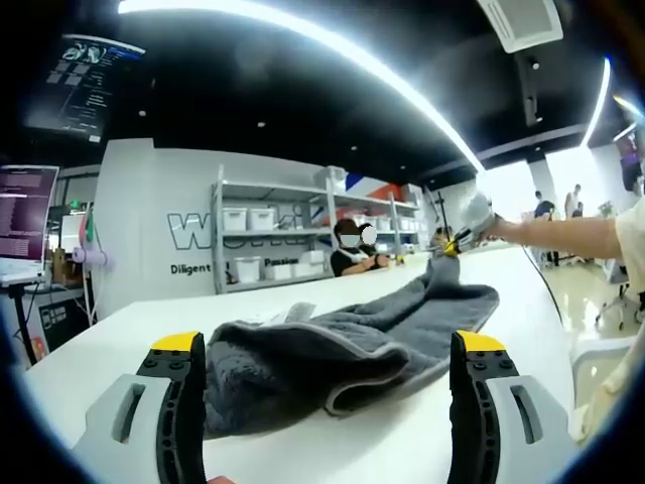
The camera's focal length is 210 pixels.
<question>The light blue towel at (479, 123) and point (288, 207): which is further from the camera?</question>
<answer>I don't see any light blue towel in this image.</answer>
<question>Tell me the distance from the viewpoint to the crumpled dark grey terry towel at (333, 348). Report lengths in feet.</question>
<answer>Depth: 0.4 feet.</answer>
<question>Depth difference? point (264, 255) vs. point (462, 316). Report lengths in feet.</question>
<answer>Close to 8.6 feet.</answer>
